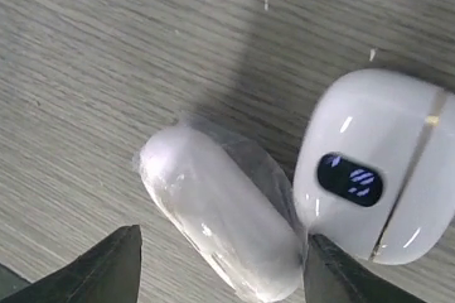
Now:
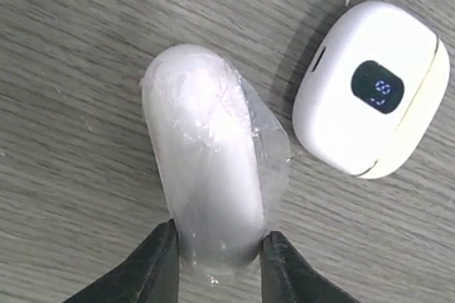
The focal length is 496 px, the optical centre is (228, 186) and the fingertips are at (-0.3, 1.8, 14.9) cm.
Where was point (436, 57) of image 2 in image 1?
[434, 136]
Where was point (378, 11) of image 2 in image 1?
[355, 88]
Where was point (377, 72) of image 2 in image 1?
[348, 163]
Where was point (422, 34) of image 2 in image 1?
[414, 114]
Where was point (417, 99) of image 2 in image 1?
[412, 185]
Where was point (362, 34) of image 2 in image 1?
[326, 121]
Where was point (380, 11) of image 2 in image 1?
[356, 88]
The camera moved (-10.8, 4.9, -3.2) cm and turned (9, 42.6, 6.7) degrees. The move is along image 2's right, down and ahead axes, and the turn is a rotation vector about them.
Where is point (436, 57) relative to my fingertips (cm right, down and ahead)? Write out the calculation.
Match in image 1: (434, 136)
Lens distortion: small
Corrected for the turn = (434, 136) rotated by (-9, -42.6, -6.7) degrees = (45, 217)
Shift in x = 45 - 436 = -391 px
Pixels from centre = 45 - 228 = -183 px
Depth = (focal length · move right - pixels from centre · move ahead) / shift = (496 · (-10.8) - (-183) · (-3.2)) / (-391) = (-5356.8 - 585.6) / (-391) = -5942.4 / (-391) = 15.2 cm
Right of the camera = (x - centre x) · depth / focal length = (436 - 228) · 15.2 / 496 = 6.4 cm
Down from the camera = (y - centre y) · depth / focal length = (57 - 186) · 15.2 / 496 = -4.0 cm
From the fingertips = (right, down, depth) - fingertips = (6.4, -4.0, 15.2) - (-0.3, 1.8, 14.9) = (6.7, -5.8, 0.3) cm
Between the fingers? no
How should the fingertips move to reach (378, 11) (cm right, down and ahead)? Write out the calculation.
Match in image 1: (355, 88)
Lens distortion: small
Corrected for the turn = (355, 88) rotated by (-9, -42.6, -6.7) degrees = (-46, 173)
Shift in x = -46 - 378 = -424 px
Pixels from centre = -46 - 228 = -274 px
Depth = (focal length · move right - pixels from centre · move ahead) / shift = (496 · (-10.8) - (-274) · (-3.2)) / (-424) = (-5356.8 - 876.8) / (-424) = -6233.6 / (-424) = 14.7 cm
Right of the camera = (x - centre x) · depth / focal length = (378 - 228) · 14.7 / 496 = 4.4 cm
Down from the camera = (y - centre y) · depth / focal length = (11 - 186) · 14.7 / 496 = -5.2 cm
From the fingertips = (right, down, depth) - fingertips = (4.4, -5.2, 14.7) - (-0.3, 1.8, 14.9) = (4.7, -7.0, -0.2) cm
Between the fingers? no
